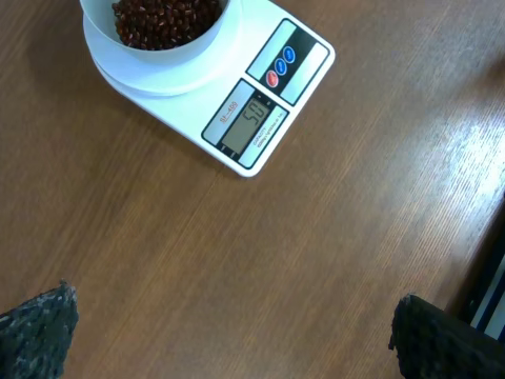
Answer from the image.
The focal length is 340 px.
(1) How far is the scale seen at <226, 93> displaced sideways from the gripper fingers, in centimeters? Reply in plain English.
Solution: Looks like 1.3 centimeters left.
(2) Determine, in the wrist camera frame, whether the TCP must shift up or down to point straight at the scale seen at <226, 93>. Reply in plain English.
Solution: Up, toward the scale seen at <226, 93>.
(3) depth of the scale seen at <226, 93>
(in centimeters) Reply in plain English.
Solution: The depth is 31.4 centimeters.
